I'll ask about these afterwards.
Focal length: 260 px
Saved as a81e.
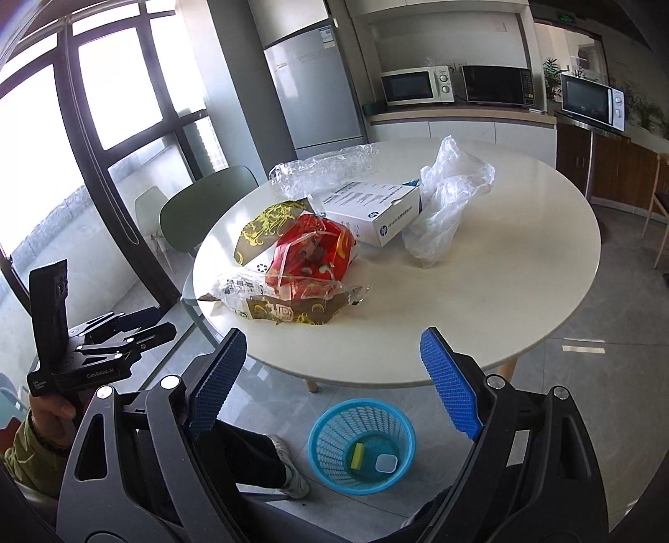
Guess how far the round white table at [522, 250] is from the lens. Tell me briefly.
Around 23.9 cm.
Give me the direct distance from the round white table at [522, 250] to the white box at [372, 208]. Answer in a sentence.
My estimate is 18.5 cm.
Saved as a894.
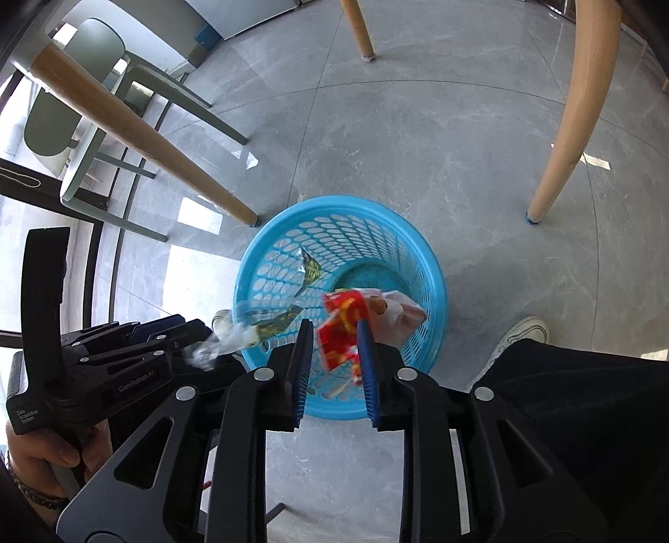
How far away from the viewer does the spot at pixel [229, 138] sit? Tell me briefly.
78.4 cm.
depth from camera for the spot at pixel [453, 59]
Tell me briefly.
Approximately 54.4 cm.
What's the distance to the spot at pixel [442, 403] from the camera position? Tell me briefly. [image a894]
Approximately 6.3 cm.
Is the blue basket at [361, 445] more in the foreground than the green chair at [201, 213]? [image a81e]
Yes.
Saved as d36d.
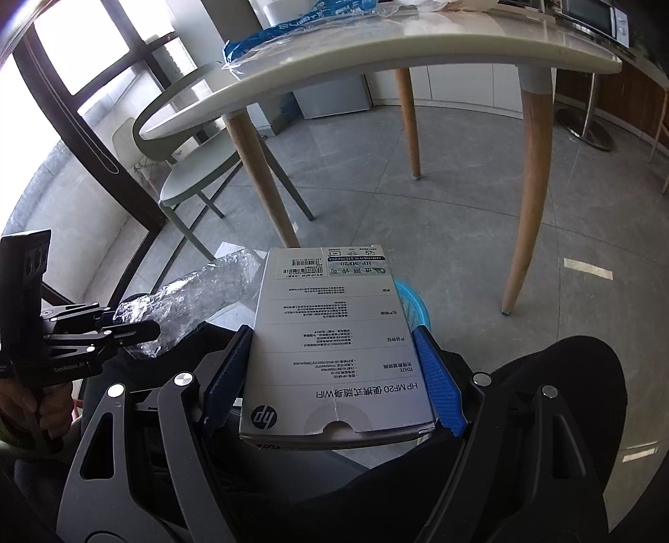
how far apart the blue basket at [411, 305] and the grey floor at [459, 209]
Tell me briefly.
62.1 cm
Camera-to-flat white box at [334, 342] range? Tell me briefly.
Around 11.0 cm.
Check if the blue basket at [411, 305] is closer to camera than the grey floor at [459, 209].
Yes.
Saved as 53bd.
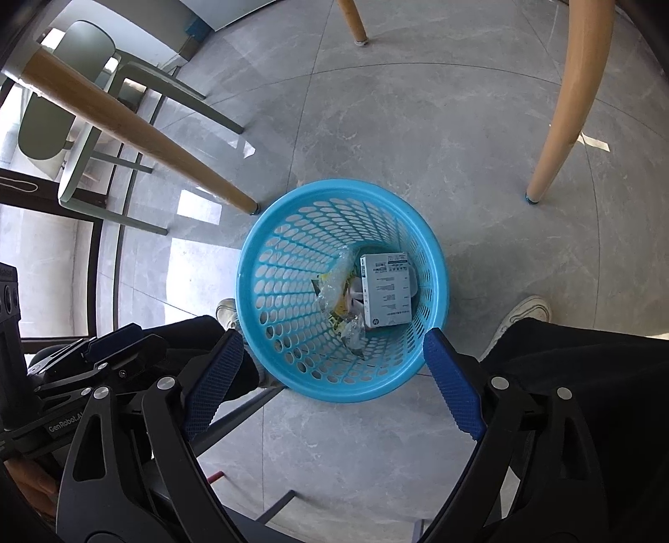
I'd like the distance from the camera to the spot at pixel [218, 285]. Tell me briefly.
69.6 cm, roughly.
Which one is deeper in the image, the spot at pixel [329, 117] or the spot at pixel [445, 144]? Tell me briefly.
Looks like the spot at pixel [329, 117].
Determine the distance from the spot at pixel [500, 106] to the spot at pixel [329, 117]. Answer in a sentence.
It comes to 46.3 cm.
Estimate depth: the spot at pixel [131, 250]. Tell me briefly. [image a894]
Roughly 91.8 cm.
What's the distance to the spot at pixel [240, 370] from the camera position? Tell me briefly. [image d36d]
Depth: 9.3 cm.
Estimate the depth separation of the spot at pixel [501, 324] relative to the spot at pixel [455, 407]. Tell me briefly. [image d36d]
Just about 58.5 cm.
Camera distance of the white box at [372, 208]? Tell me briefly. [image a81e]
Close to 25.2 cm.
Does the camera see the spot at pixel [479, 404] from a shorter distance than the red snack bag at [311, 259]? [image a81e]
Yes.
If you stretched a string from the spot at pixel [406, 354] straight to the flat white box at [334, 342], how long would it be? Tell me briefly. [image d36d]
3.3 cm
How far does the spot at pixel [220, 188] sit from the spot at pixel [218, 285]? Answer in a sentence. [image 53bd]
I'd say 30.8 cm.
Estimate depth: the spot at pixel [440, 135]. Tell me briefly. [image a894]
Approximately 53.9 cm.
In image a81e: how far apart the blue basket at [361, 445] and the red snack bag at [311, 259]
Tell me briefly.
Around 68.2 cm.
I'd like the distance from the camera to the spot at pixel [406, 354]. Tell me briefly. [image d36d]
Maybe 10.7 cm.
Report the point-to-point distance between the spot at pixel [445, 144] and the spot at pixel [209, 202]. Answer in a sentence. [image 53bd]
I get 70.4 cm.
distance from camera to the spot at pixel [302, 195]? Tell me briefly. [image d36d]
Close to 121.9 cm.
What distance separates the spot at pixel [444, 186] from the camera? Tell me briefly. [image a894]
Approximately 52.3 cm.
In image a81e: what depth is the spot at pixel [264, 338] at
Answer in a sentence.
I'd say 24.7 cm.
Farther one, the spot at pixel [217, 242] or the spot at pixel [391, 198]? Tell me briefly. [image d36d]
Probably the spot at pixel [217, 242].
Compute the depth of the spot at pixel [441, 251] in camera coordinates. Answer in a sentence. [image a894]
The camera is 50.7 cm from the spot at pixel [441, 251].
